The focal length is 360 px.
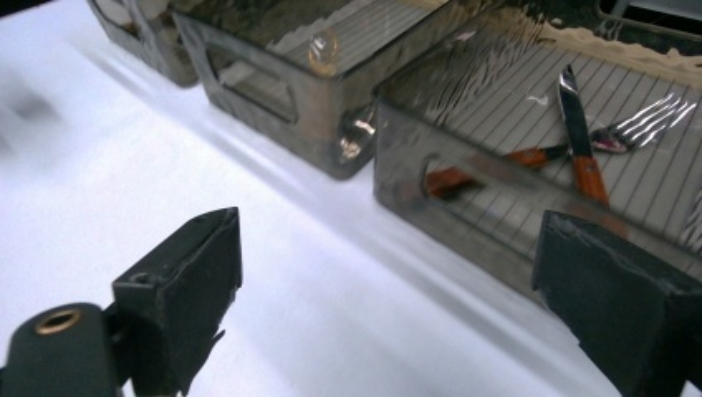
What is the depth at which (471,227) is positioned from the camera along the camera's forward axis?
17.3cm

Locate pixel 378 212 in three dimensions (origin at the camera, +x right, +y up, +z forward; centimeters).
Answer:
(1.6, -0.8, 21.6)

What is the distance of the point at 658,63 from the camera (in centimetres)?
28.6

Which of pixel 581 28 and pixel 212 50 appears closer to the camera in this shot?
pixel 212 50

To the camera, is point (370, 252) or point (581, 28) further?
point (581, 28)

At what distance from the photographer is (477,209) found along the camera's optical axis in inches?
8.42

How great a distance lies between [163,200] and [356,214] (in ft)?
0.41

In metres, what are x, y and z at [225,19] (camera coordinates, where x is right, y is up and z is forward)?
(-0.104, 0.149, 0.297)

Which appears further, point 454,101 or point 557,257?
point 454,101

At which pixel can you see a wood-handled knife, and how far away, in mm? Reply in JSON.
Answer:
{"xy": [578, 141], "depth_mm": 232}

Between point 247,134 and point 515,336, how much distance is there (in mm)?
214

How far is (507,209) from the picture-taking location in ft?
0.70

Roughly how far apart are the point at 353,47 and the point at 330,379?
28.5cm

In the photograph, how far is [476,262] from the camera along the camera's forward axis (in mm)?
189

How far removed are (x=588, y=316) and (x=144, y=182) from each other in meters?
0.26

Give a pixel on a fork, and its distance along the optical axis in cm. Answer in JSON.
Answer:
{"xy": [646, 124], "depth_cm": 25.0}

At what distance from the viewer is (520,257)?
0.530ft

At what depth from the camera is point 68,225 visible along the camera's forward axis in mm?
224

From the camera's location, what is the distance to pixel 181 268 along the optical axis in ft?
0.21
